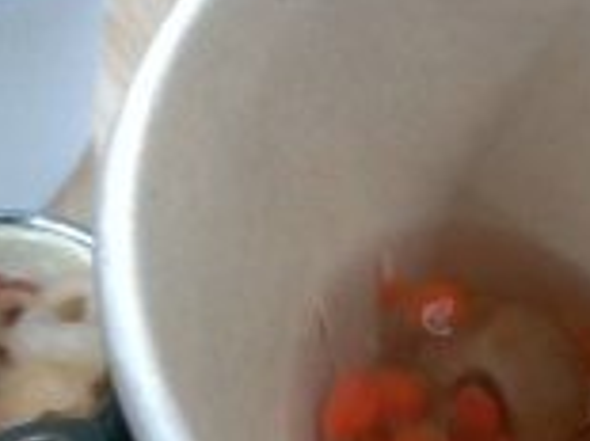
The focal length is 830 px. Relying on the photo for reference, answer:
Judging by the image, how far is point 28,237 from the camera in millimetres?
235

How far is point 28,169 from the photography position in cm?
35.8

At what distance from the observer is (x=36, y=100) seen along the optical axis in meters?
0.336

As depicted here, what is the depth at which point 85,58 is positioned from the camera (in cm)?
35.9

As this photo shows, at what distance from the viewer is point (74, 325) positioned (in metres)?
0.209

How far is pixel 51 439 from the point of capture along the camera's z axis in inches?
2.96

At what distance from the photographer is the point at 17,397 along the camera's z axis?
0.191 meters

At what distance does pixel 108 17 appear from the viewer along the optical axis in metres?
0.488
